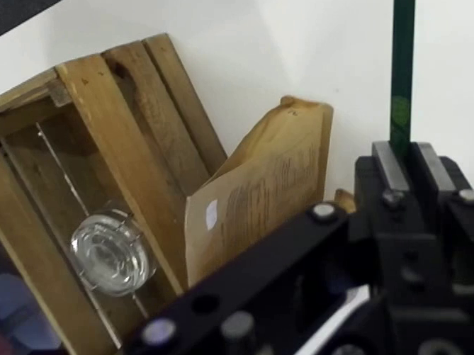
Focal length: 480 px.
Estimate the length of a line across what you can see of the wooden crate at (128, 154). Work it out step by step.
True span ≈ 25.8 cm
Edges: (10, 255), (215, 133)
Span in the image = √((215 − 10)² + (255 − 133)²) = 239 px
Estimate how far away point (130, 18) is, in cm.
53.6
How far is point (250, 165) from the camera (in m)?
0.37
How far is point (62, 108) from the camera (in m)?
0.61
